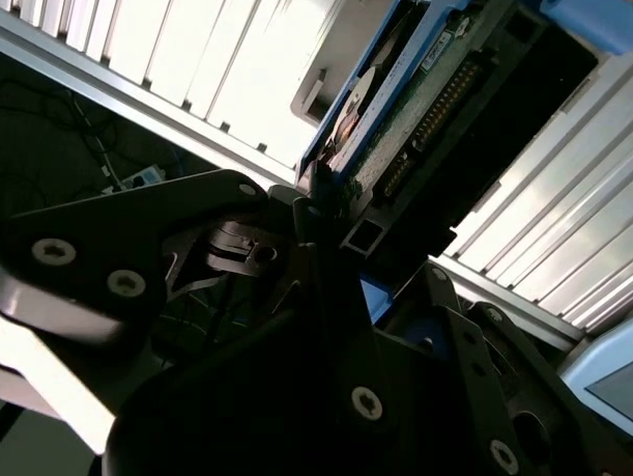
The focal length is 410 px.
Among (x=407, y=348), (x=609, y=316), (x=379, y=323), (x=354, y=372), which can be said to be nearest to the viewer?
(x=354, y=372)

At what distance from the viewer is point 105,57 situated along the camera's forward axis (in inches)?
14.40

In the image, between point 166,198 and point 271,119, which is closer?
point 166,198

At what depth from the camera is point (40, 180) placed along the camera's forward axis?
1372mm

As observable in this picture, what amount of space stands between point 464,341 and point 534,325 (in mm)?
475

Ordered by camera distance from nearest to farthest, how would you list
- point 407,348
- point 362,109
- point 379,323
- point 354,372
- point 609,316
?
point 354,372 < point 407,348 < point 379,323 < point 362,109 < point 609,316

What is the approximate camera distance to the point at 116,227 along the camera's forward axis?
0.080m

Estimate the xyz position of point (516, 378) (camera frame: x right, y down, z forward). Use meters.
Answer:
(0.051, 0.036, 0.104)

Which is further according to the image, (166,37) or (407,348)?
(166,37)

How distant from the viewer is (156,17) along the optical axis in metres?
0.345

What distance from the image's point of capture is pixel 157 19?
13.60 inches

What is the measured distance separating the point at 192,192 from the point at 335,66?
11.31 inches

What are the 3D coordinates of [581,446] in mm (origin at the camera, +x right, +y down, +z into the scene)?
(56, 44, 86)

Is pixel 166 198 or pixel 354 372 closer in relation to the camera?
pixel 354 372

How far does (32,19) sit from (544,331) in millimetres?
629

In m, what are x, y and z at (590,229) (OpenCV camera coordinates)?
(0.287, -0.009, 0.426)

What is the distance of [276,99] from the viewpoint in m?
0.376

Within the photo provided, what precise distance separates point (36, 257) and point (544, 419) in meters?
0.110

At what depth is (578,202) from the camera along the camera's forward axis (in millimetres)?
411

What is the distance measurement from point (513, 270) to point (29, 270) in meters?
0.478

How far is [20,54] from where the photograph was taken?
1.192ft

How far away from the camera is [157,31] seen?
0.351 m

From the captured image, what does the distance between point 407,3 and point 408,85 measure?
0.199ft
